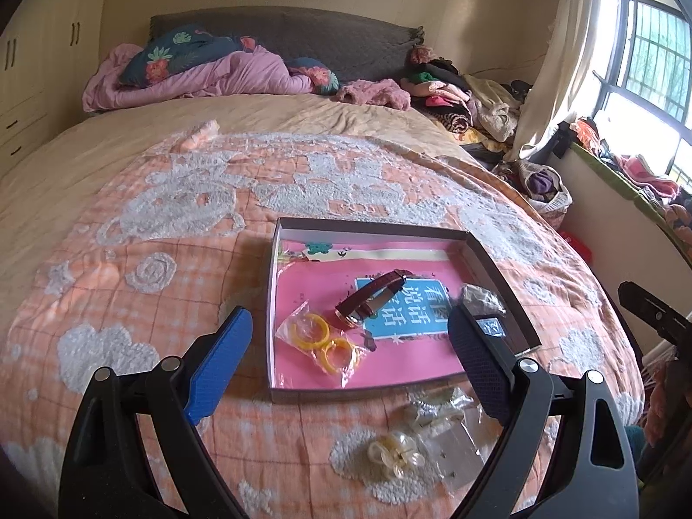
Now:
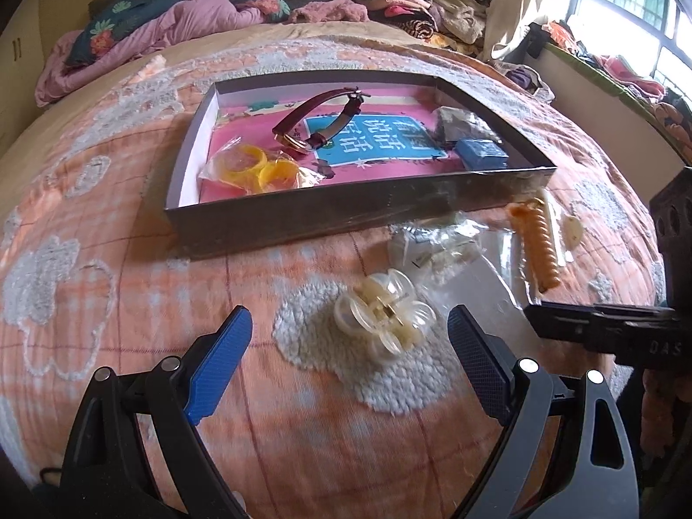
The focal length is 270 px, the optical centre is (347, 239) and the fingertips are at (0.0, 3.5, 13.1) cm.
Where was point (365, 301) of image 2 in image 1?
[387, 448]
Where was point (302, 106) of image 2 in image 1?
[359, 291]
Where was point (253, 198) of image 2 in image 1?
[326, 390]
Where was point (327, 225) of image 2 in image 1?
[368, 393]
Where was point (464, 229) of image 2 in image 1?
[457, 402]
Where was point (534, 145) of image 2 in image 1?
[529, 322]
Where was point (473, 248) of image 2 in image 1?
[460, 414]
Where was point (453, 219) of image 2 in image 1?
[452, 393]
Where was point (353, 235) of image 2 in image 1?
[384, 399]
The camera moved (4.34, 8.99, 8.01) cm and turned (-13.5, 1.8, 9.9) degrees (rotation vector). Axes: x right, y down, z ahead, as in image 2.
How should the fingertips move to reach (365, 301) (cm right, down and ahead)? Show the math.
Same point in image 1: (387, 448)
Lens distortion: too large to triangulate
Estimated depth ≈ 12.1 cm
Right of the camera = (x − centre x) × depth / focal length = (365 − 347) × 12.1 / 270 = 0.8 cm
Down from the camera = (y − centre y) × depth / focal length = (301 − 239) × 12.1 / 270 = 2.8 cm
Offset = (right, down, depth) − fingertips = (0.8, 2.8, 12.1) − (0.0, 3.5, 13.1) = (0.8, -0.7, -1.0) cm
Between the fingers? yes
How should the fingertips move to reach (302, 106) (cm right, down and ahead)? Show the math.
Same point in image 1: (359, 291)
Lens distortion: too large to triangulate
Estimated depth ≈ 18.9 cm
Right of the camera ≈ -3.6 cm
Down from the camera ≈ -10.3 cm
Offset = (right, down, depth) − fingertips = (-3.6, -10.3, 18.9) − (0.0, 3.5, 13.1) = (-3.6, -13.8, 5.8) cm
Between the fingers? no
